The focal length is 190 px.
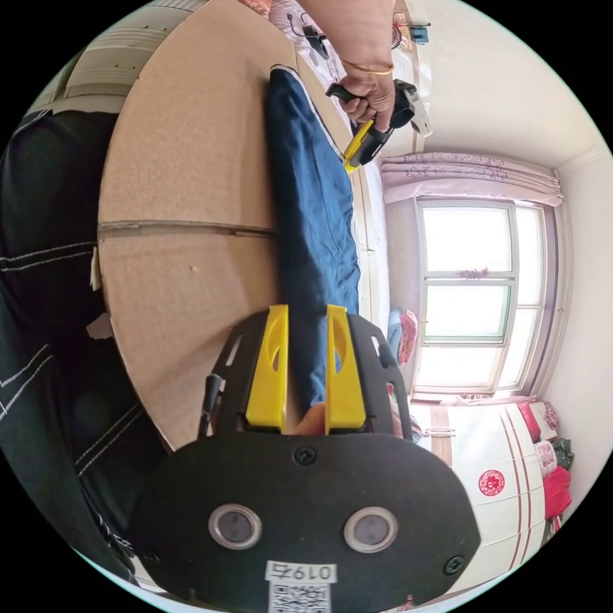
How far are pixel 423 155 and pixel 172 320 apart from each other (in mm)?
3927

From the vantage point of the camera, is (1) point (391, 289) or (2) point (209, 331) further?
(1) point (391, 289)

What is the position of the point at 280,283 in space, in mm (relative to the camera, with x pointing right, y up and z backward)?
(-39, 34, -278)

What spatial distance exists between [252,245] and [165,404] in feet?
0.652

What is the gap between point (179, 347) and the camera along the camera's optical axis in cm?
14.5

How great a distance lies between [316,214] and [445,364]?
4411 millimetres

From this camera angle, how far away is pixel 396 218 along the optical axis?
9.789 feet

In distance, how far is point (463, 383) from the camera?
3.151 meters

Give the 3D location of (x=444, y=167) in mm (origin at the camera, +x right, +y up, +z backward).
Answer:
(2314, 2328, -2157)

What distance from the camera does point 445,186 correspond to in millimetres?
2289

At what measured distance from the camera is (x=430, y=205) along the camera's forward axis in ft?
9.278

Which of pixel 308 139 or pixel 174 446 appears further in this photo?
pixel 308 139

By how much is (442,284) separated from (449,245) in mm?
754

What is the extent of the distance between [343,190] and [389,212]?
3232 millimetres

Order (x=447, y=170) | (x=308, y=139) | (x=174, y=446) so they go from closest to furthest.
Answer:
(x=174, y=446)
(x=308, y=139)
(x=447, y=170)

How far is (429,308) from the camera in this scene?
10.636 feet

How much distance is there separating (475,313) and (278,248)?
13.914 feet

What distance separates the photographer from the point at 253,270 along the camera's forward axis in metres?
0.229

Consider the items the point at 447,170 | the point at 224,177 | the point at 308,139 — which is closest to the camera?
the point at 224,177

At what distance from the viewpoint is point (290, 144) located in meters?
0.213

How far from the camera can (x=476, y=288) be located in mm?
2775

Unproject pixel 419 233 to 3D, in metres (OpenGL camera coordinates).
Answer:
(2.021, 1.317, -2.920)

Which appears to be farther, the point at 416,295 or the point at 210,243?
the point at 416,295
